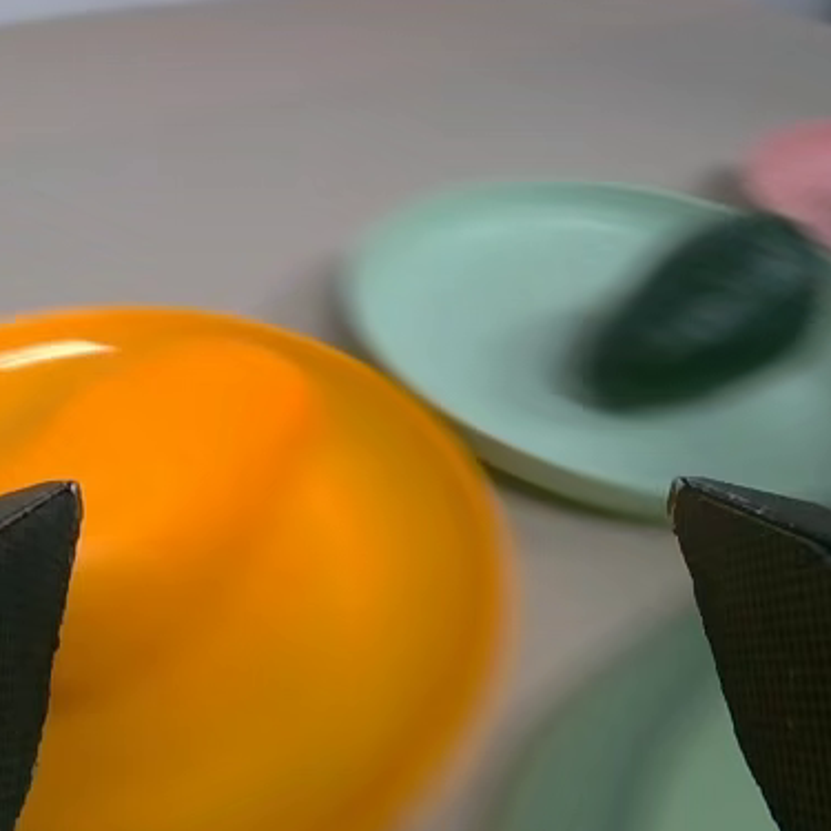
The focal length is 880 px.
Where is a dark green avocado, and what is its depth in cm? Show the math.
Location: (730, 298)
Edge pixels: (583, 381), (819, 250)
Size in pixels = √((819 − 583)² + (381 − 250)²) = 270 px
Actual size ≈ 8.4 cm
Depth = focal length × actual size / size in pixels = 880 × 8.4 / 270 = 27.4 cm
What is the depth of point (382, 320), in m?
0.301
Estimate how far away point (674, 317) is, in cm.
25.1
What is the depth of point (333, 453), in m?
0.247
